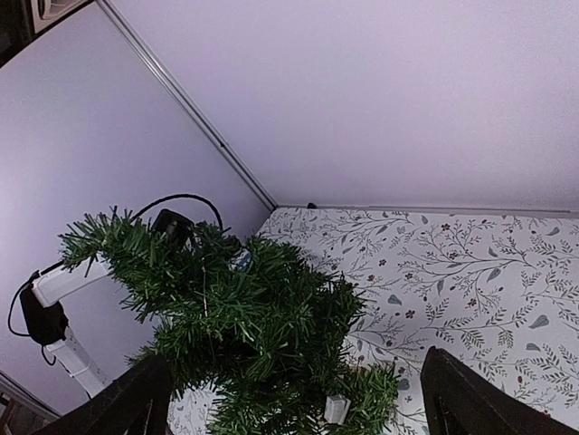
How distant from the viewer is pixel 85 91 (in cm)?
69.3

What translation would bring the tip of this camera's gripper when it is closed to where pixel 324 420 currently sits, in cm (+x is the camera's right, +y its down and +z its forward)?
(3.1, 14.6, 15.9)

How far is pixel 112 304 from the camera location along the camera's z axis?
30.58 inches

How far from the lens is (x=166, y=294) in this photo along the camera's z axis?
8.48 inches

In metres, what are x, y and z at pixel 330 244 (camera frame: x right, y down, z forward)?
(0.095, 0.068, 0.738)

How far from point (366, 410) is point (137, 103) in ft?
3.032

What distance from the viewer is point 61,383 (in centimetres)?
65.0

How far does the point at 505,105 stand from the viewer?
1.203 feet

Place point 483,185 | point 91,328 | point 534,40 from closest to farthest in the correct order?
point 534,40, point 483,185, point 91,328

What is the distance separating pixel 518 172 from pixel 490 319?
0.831ft

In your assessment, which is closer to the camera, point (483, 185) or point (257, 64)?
point (483, 185)

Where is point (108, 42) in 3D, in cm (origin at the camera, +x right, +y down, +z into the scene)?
(-55.0, -52.2, 71.3)

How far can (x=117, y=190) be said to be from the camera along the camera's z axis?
78.1 centimetres

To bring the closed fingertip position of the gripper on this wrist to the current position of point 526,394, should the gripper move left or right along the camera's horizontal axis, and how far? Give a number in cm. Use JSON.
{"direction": "right", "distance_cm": 29.9}

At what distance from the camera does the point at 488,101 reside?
1.253ft

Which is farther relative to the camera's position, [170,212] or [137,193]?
[137,193]

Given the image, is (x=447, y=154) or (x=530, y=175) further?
(x=447, y=154)

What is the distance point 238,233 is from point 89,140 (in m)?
0.566

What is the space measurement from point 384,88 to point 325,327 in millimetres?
422

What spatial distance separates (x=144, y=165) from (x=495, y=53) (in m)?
0.877

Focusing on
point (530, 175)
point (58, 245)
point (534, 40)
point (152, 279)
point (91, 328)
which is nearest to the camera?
point (152, 279)

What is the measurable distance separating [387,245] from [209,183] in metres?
0.598

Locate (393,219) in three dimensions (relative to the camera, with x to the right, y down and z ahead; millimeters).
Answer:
(230, 8, 665)

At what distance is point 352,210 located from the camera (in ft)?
2.573

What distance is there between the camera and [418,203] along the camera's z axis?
65.1 centimetres

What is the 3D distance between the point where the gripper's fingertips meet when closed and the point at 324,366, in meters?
0.151

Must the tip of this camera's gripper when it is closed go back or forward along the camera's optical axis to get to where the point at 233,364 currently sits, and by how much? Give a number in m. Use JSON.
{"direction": "forward", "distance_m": 0.131}
